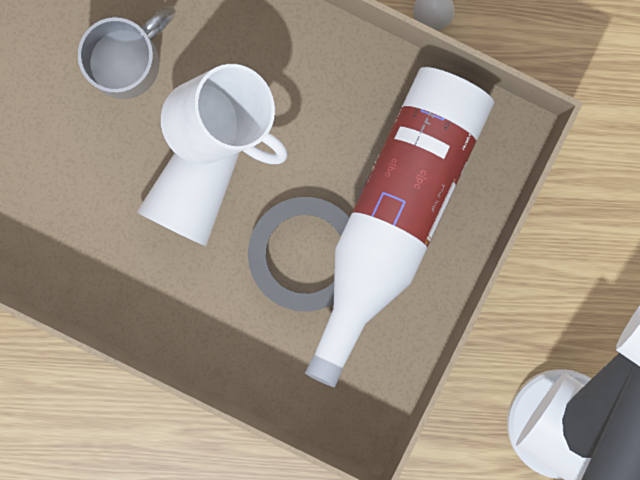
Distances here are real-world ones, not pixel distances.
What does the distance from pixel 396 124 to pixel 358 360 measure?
0.26 meters

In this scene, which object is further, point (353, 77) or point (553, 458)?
point (353, 77)

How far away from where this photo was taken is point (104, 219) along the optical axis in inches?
95.94

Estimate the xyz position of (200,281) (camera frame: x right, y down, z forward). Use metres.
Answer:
(-0.116, 0.040, 2.436)

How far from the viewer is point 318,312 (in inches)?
95.91

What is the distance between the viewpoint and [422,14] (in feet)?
7.89

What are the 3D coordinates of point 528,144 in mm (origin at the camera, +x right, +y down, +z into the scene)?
(202, -93, 2437)

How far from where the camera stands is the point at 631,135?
244.0 centimetres

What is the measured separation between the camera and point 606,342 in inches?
96.02

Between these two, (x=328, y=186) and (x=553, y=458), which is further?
(x=328, y=186)

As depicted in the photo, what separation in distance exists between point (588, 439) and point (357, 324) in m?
0.24

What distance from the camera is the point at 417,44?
2.42 m

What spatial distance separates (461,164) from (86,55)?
1.238 ft

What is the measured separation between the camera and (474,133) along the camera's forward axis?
7.563ft

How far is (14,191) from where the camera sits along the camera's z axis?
2437 millimetres

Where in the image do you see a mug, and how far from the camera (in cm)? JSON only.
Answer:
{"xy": [221, 117], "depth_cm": 237.4}

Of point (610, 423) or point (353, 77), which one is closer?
point (610, 423)

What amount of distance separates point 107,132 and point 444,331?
0.38 m
